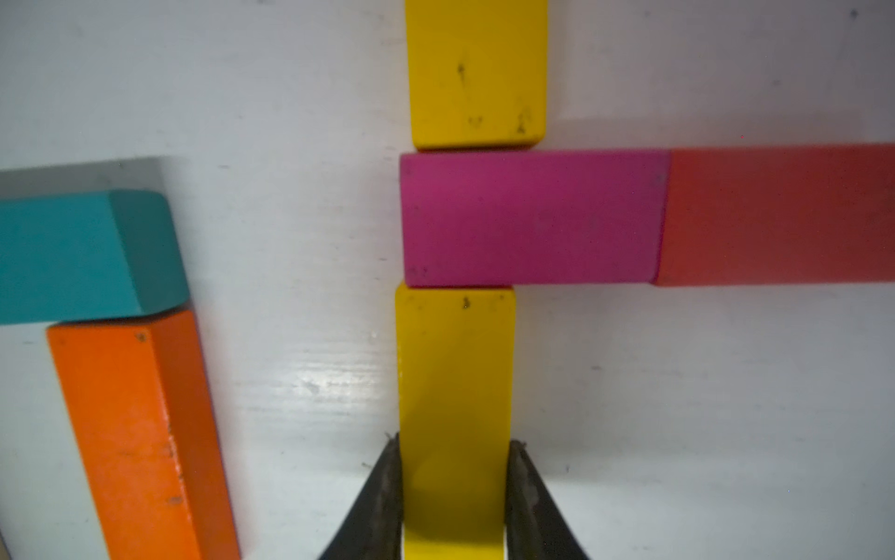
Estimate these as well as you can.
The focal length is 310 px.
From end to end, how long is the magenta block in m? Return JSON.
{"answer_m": 0.060}
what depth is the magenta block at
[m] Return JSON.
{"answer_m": 0.074}
